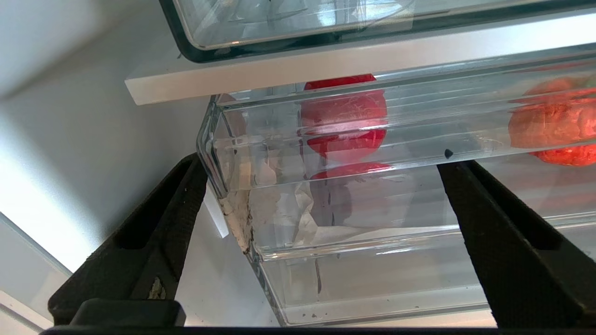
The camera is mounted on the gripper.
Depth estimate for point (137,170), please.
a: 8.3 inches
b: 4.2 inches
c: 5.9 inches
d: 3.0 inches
b: 4.2 inches
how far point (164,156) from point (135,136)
0.6 inches.
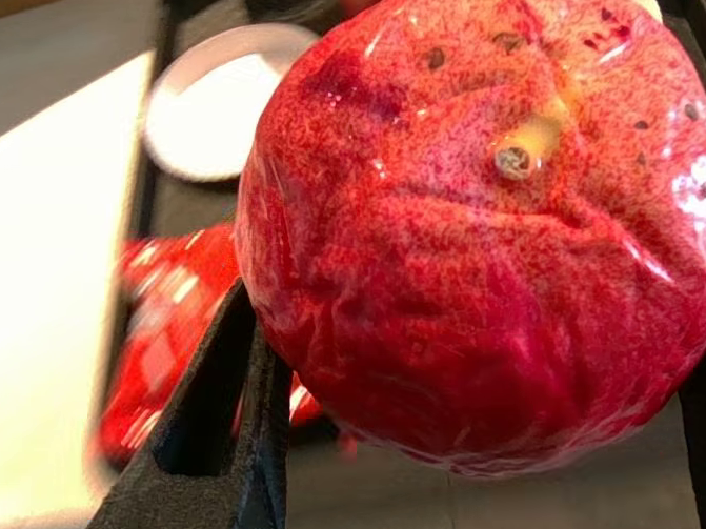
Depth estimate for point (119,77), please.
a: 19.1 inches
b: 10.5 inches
a: 19.1 inches
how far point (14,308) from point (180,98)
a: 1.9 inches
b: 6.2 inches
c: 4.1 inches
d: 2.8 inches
b: 6.2 inches
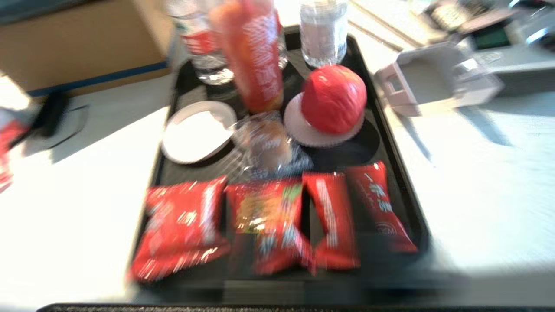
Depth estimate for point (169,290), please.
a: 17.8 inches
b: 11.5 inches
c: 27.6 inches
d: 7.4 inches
b: 11.5 inches
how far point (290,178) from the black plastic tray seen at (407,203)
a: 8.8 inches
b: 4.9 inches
b: 4.9 inches
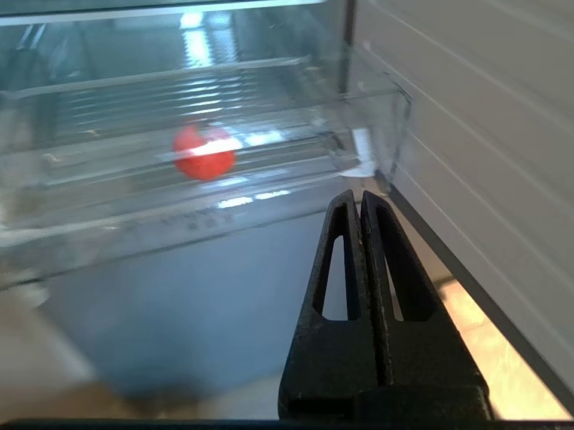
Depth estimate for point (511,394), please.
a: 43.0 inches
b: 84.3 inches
a: 43.0 inches
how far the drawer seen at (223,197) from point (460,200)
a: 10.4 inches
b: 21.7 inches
a: 10.4 inches
